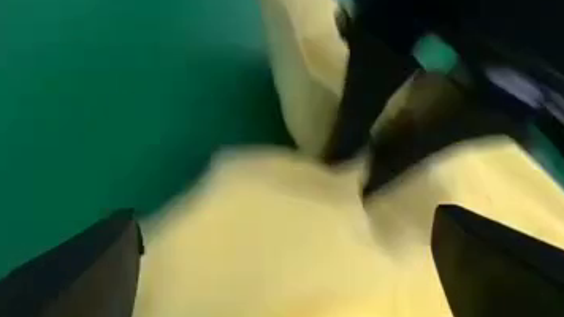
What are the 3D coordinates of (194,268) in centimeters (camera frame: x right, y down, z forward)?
(-2.5, 3.1, 14.4)

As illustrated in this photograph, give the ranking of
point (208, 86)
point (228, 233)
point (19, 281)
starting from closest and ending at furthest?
point (19, 281)
point (228, 233)
point (208, 86)

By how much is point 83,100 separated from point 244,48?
0.333 feet

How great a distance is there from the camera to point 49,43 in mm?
183

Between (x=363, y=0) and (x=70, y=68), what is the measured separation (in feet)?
0.35

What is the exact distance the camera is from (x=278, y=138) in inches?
9.69

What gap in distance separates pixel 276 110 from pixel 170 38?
0.204 feet

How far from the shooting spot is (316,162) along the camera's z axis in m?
0.19

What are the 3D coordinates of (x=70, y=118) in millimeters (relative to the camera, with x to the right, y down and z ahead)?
(-74, -14, 175)

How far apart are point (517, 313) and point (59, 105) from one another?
15.2 cm

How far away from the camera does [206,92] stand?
228mm

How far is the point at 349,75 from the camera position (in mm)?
176

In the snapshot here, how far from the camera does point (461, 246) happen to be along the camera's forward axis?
97 mm

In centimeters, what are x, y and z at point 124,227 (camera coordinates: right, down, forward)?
(-2.9, 1.3, 9.2)

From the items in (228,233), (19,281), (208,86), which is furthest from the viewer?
(208,86)

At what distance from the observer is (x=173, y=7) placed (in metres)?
0.24

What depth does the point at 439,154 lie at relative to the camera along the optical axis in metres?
0.19

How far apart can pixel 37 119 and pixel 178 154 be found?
55mm

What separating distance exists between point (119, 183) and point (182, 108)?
0.162 ft

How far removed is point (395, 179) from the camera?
0.632ft

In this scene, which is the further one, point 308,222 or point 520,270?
point 308,222

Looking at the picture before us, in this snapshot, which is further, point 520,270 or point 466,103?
point 466,103

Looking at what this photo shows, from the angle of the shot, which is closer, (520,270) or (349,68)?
(520,270)
